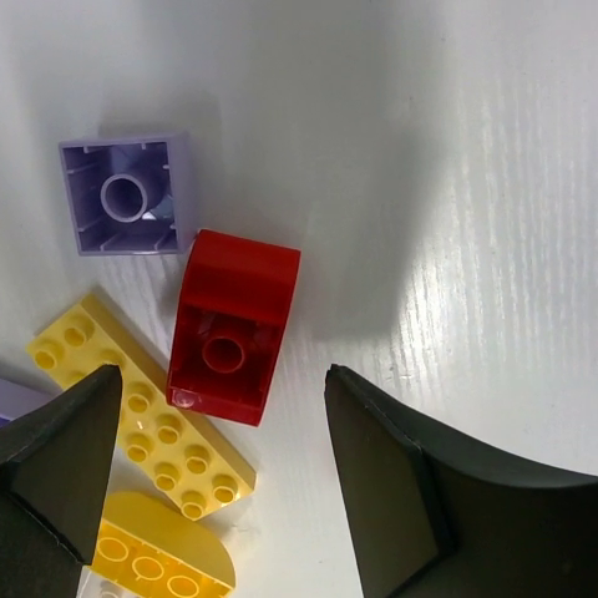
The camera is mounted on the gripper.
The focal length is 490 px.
Turning the picture a quarter turn counterclockwise, is the red brick located at column 236, row 327 then below or above the purple brick located at column 128, row 193?
above

In the camera image, is it false that the purple brick located at column 128, row 193 isn't on the red brick located at column 236, row 327's right?
no

Would a small pan to the right move the yellow plate located at column 145, row 406 closer to the edge of the picture?
yes

